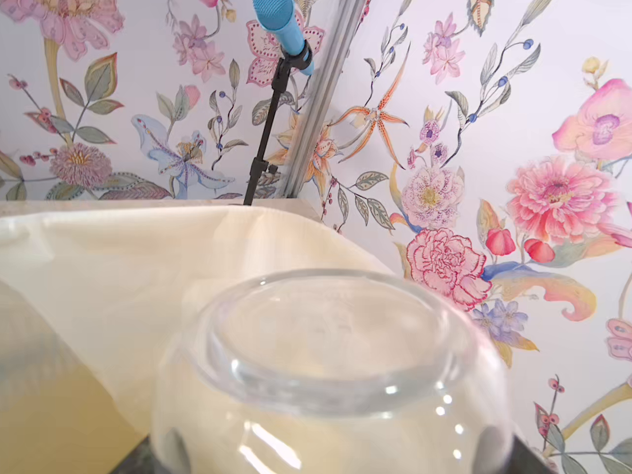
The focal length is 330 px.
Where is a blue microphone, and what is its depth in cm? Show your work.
Position in the image: (275, 5)
Opposite edges: (259, 22), (294, 12)
Size in pixels = √((294 − 259)² + (22 − 12)²) = 36 px
Real size ≈ 4.3 cm
Depth = focal length × real size / size in pixels = 330 × 4.3 / 36 = 39.4 cm
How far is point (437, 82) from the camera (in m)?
0.56
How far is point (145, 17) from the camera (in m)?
0.52
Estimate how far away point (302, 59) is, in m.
0.52
